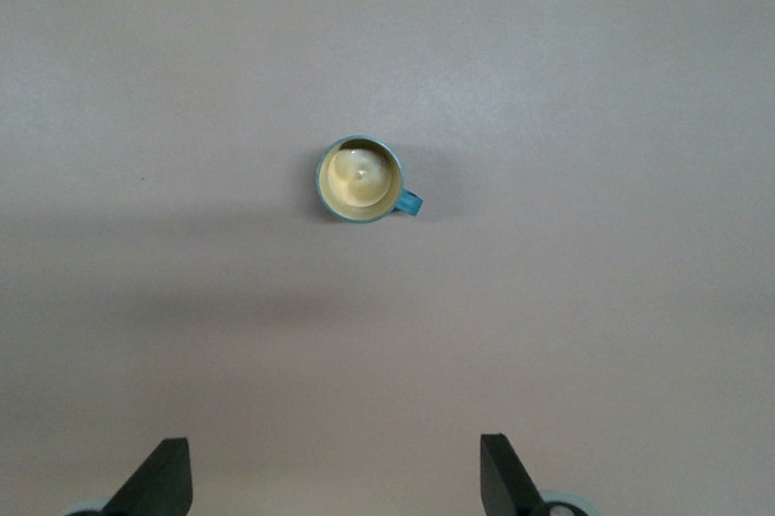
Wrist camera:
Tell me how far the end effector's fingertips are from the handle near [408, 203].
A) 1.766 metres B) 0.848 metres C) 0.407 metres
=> C
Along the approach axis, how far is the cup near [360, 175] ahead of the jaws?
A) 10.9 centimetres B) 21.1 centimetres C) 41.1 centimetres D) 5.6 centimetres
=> C
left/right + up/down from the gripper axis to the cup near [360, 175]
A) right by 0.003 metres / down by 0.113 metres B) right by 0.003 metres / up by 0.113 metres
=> B
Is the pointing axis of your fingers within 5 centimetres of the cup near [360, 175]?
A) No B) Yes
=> A
